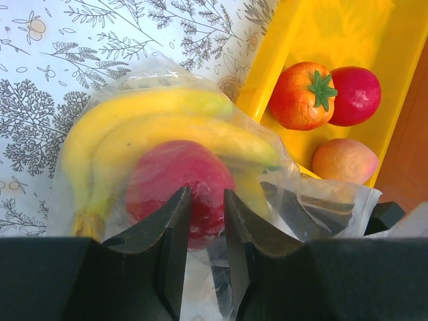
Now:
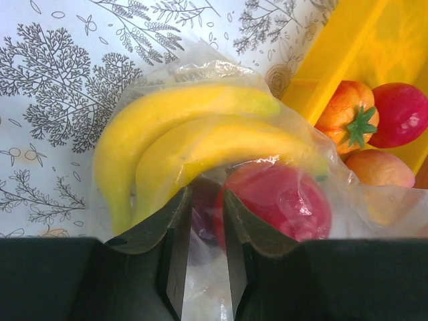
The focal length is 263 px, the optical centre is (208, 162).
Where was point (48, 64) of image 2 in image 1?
[19, 109]
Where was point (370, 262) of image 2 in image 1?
on the gripper
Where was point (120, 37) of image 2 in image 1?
[76, 78]
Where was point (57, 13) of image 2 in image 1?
[21, 68]
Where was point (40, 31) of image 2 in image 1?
[8, 84]
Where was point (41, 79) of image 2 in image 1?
[14, 123]
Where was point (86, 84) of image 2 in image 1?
[53, 121]
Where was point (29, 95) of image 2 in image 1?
[6, 137]
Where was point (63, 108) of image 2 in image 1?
[36, 142]
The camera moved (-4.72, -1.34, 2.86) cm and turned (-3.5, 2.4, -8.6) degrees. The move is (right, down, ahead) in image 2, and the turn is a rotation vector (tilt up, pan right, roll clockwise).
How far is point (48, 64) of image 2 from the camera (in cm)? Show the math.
In image 1: (19, 109)
Lens distortion: small
Corrected for the turn = (19, 109) rotated by (3.5, -2.4, 8.6) degrees = (10, 60)
Parallax in x = 10 − 48 = -38 px
Pixels from centre = 10 − 208 = -198 px
Depth = (focal length × move right − pixels from centre × move ahead) / parallax = (263 × (-4.72) − (-198) × 2.86) / (-38) = (-1241.36 − (-566.28)) / (-38) = -675.08 / (-38) = 17.8 cm
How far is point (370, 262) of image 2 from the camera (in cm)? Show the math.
In image 1: it moves with the camera, so can't triangulate
Depth ≈ 3.1 cm
